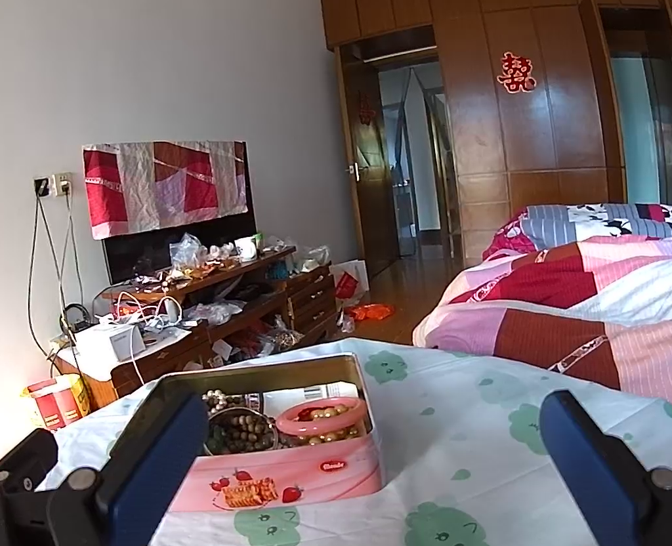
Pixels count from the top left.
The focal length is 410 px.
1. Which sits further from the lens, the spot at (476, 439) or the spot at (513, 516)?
the spot at (476, 439)
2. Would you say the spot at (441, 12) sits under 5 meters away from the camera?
yes
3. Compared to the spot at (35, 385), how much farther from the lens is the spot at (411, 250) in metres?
3.19 meters
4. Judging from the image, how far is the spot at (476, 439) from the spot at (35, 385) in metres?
1.50 meters
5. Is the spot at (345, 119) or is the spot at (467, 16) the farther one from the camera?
the spot at (345, 119)
